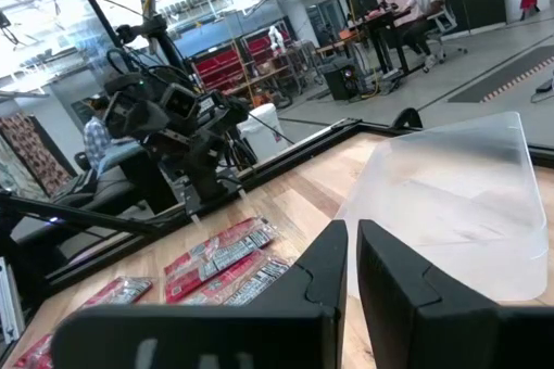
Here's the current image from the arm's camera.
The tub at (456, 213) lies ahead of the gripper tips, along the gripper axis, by 26.0 cm.
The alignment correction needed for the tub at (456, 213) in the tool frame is 14.5 cm right and 12.3 cm down.
